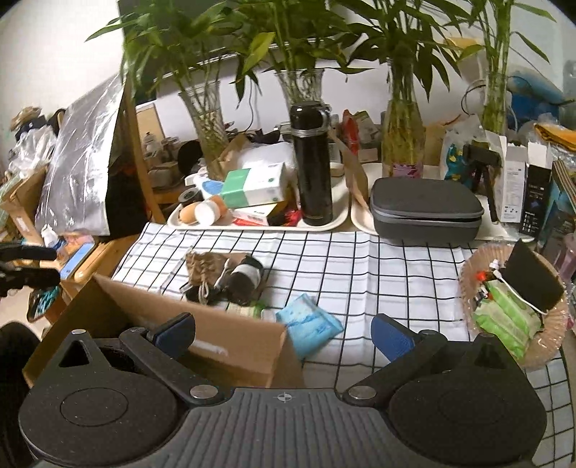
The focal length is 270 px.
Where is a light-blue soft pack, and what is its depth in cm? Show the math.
Pixel: (310, 324)
Opposite edges: (290, 302), (324, 346)
Size in pixels = √((324 − 290)² + (346 − 302)²) = 56 px
Physical size ≈ 7.7 cm
Distance = focal length × physical size / size in pixels = 270 × 7.7 / 56 = 37.1 cm
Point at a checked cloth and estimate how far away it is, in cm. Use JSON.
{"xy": [360, 274], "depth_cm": 42.6}
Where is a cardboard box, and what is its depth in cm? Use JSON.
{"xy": [202, 324], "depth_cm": 22.6}
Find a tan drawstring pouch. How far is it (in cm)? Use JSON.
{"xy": [203, 266], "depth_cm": 40.4}
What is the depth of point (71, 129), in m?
0.69
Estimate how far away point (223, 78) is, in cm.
100.2
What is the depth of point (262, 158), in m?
0.63
